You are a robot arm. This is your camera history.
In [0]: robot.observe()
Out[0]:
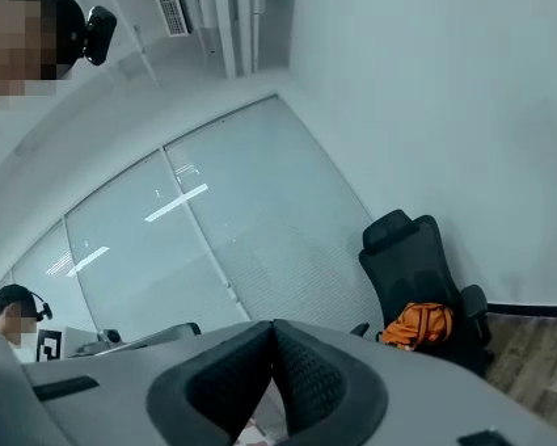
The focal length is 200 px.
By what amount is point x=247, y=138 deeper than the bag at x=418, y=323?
0.74m

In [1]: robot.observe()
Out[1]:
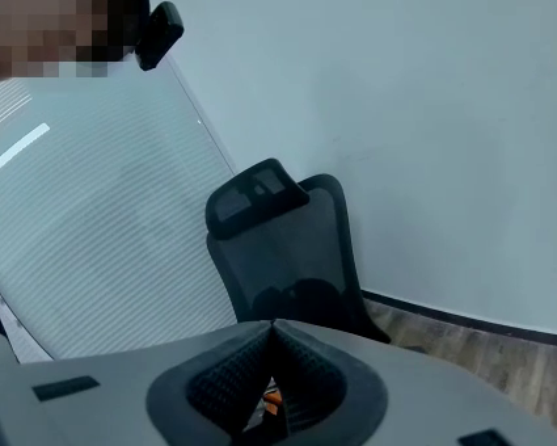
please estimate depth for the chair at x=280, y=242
0.62m

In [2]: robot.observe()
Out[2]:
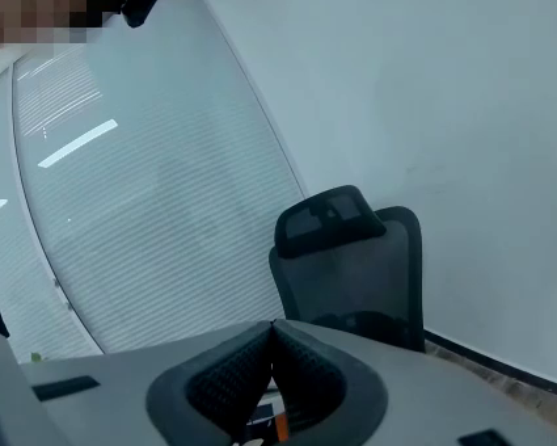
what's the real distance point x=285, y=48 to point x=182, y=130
0.68m

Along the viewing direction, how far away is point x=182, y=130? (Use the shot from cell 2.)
0.69m

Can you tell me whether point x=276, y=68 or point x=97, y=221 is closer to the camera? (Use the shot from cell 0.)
point x=97, y=221

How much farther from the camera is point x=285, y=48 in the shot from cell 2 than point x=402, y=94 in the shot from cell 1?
0.35m

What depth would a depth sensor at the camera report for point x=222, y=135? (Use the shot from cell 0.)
1.47m

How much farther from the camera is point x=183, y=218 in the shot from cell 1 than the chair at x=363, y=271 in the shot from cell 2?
0.16m

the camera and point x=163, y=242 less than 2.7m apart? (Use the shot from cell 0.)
yes

